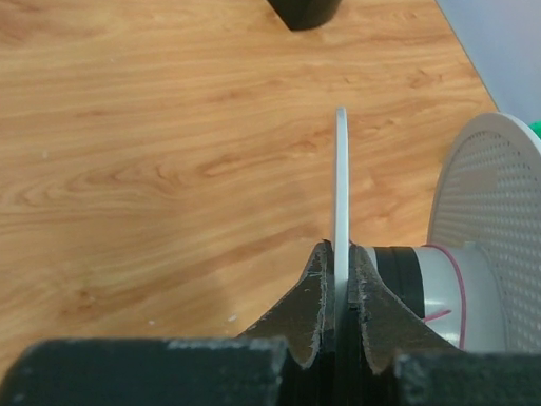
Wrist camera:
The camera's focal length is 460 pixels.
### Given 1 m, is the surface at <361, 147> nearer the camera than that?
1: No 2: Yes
2: Yes

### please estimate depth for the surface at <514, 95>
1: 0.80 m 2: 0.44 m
1: 0.80 m

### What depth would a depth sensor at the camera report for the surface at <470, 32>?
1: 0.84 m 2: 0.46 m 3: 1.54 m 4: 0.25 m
1: 0.84 m

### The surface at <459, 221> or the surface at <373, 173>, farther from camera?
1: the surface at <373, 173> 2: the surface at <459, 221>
1: the surface at <373, 173>

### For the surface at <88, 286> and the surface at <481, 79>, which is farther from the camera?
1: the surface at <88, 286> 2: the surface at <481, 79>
2: the surface at <481, 79>

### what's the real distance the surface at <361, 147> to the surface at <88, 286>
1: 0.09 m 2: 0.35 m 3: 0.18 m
2: 0.35 m

